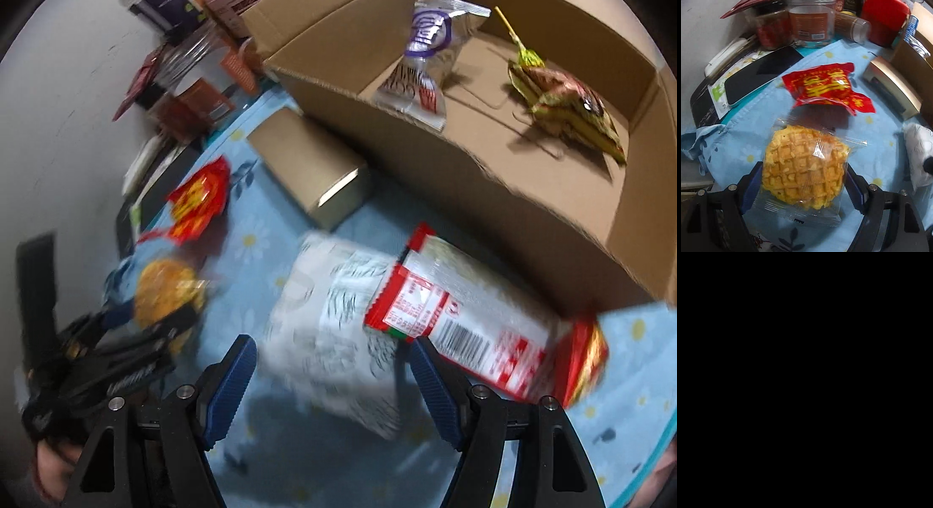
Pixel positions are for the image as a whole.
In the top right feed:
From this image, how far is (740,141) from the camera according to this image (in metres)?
0.135

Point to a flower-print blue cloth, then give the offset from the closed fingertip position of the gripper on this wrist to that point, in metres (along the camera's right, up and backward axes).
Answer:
[744, 135], offset (-0.074, 0.028, -0.008)

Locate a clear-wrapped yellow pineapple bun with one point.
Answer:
(804, 167)

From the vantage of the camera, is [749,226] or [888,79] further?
[888,79]

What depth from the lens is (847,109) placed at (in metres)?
0.105

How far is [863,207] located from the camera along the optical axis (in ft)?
0.195

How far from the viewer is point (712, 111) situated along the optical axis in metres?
0.164

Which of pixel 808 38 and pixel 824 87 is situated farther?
pixel 808 38

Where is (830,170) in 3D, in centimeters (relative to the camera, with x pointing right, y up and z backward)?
(2.1, -3.8, -9.6)

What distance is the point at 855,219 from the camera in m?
0.103

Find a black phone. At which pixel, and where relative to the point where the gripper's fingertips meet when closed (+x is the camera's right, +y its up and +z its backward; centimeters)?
[759,75], offset (-6.8, 12.2, -3.9)

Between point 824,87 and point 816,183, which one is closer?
point 816,183

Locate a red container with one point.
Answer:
[885, 19]

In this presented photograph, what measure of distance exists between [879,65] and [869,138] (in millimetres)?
106

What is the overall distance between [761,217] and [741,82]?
200 millimetres

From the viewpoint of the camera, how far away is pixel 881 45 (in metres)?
0.201

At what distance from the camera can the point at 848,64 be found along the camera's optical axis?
0.138 metres

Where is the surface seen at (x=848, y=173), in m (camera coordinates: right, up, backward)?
(0.037, -0.042, -0.095)

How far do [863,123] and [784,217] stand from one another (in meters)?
0.152

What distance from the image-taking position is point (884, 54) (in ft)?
0.627

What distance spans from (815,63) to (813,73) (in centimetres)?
4.9
